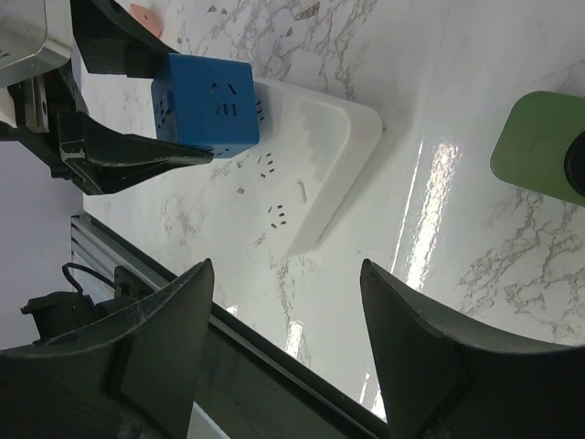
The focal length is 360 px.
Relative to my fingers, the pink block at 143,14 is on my left.
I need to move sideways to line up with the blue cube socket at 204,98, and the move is 5 cm to the left.
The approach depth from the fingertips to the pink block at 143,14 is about 37 cm.
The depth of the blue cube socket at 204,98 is 23 cm.
